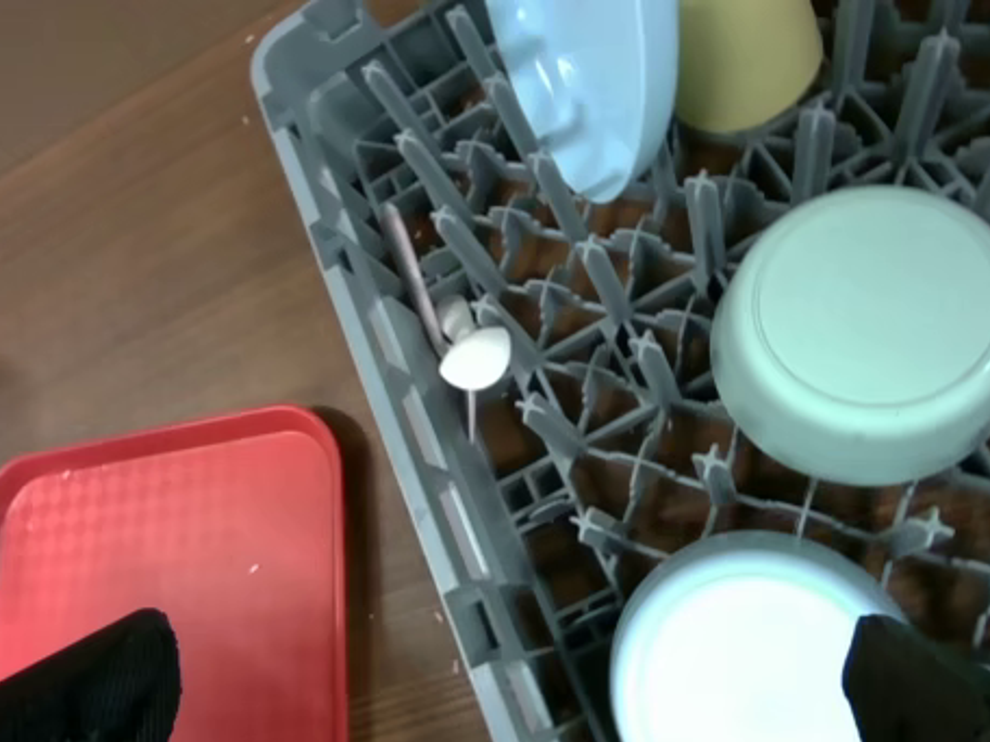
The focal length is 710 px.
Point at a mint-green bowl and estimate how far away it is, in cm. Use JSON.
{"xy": [878, 326], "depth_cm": 24.8}
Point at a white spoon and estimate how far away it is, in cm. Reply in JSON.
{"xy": [470, 354], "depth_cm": 28.7}
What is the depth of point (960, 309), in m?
0.24
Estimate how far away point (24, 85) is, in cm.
64.6
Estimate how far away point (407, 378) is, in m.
0.34
